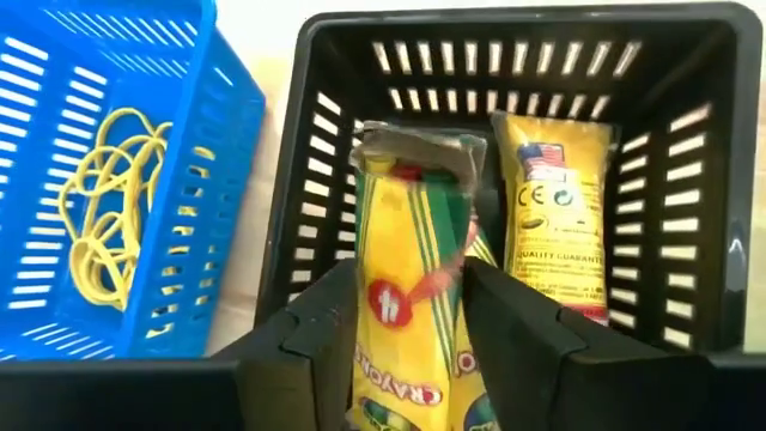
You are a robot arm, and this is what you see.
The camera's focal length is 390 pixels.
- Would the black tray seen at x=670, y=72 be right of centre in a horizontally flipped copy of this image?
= no
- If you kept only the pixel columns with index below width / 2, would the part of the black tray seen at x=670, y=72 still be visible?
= no
